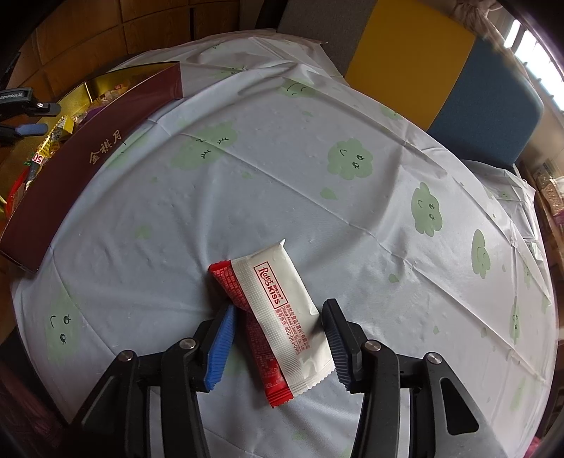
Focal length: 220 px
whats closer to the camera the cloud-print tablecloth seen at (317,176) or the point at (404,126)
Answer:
the cloud-print tablecloth seen at (317,176)
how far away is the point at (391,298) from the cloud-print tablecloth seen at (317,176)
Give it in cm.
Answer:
11.0 cm
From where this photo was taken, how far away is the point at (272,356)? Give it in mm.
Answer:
100 mm
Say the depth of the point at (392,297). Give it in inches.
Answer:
5.4 in
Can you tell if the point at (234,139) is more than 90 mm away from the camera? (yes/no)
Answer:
yes
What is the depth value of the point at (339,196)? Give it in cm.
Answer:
16.4 cm
